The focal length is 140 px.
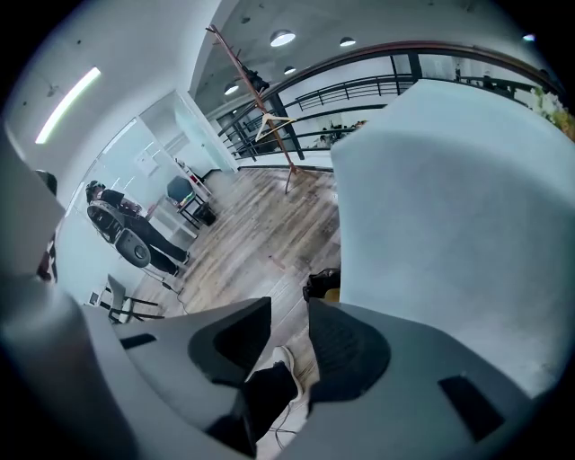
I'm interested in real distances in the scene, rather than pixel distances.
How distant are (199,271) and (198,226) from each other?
102.6cm

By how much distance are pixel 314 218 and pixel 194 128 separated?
11.905 feet

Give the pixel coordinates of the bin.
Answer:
(318, 285)

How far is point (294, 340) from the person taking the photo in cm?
61.5

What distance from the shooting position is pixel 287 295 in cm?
78.6

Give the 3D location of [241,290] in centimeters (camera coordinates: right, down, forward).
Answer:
(-36.8, 43.4, 93.6)

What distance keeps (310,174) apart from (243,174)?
1.650m

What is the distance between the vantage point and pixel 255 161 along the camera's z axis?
248.4 cm

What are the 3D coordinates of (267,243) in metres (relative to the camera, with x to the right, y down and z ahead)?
(-0.193, 0.089, 1.112)

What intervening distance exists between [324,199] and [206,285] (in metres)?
1.354

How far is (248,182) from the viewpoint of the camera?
83.52 inches

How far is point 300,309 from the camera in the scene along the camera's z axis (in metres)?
0.708

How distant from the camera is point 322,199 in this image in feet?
3.794

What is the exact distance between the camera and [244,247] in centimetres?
119.4

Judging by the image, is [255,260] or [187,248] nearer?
[255,260]

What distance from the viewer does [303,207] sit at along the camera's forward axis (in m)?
1.191

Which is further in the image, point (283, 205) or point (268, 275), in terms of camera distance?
point (283, 205)

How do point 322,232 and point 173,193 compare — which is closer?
point 322,232
